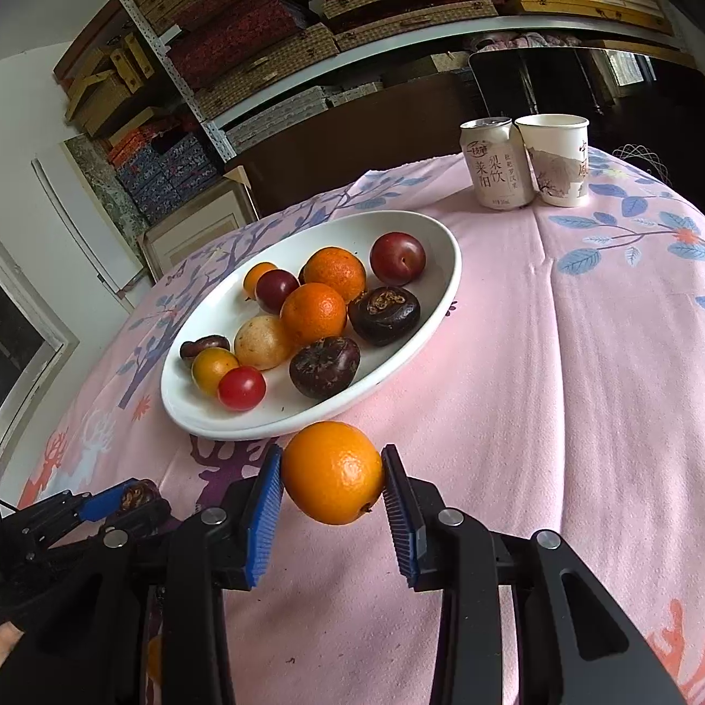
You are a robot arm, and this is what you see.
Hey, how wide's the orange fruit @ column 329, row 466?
0.033 m

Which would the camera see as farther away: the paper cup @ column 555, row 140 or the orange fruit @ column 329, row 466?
The paper cup

